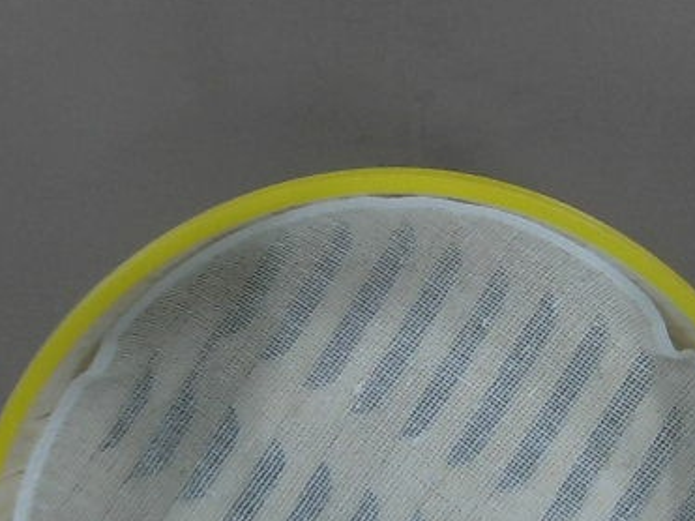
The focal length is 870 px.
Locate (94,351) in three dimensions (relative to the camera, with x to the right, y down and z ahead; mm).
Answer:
(-70, 25, 241)

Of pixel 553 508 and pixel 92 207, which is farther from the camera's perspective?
pixel 92 207

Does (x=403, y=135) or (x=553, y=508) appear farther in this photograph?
(x=403, y=135)

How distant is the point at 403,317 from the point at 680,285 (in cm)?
7.7

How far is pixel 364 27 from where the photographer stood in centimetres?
28.3

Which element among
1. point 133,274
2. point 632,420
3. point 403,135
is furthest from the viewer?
point 403,135

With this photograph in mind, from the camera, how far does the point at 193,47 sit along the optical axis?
0.287 metres

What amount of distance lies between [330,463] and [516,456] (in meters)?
0.054

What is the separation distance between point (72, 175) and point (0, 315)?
5.2 cm

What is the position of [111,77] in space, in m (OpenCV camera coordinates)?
(-0.077, -0.060, 0.289)

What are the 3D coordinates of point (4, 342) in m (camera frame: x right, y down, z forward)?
(-0.113, 0.027, 0.287)

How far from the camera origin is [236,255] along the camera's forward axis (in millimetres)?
247

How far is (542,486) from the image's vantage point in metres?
0.246

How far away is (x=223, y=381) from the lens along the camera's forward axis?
0.836 feet

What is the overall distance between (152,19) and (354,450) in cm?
15.4

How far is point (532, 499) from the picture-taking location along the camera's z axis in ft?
0.809

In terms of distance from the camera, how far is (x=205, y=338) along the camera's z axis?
0.837ft

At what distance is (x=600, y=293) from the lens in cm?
24.2

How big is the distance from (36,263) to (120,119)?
0.180ft

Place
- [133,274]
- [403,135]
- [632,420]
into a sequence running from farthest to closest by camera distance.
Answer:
1. [403,135]
2. [632,420]
3. [133,274]

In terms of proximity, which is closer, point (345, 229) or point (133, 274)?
point (133, 274)

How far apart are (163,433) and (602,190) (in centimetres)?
15.4

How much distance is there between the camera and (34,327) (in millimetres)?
286
